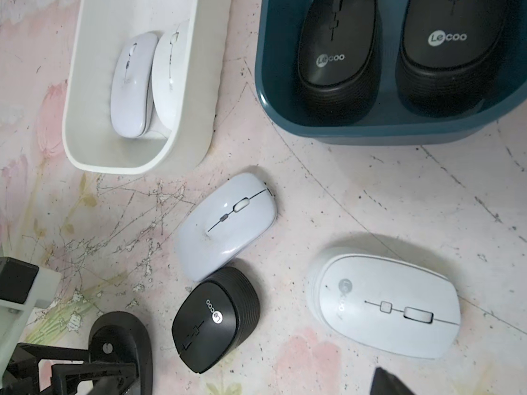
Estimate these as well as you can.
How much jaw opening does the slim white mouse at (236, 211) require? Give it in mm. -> ~56 mm
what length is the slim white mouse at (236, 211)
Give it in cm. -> ~10.4 cm
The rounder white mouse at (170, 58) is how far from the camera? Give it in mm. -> ~313 mm
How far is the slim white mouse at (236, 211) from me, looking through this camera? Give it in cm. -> ~27.2 cm
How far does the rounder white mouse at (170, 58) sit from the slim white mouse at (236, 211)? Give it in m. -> ~0.161 m
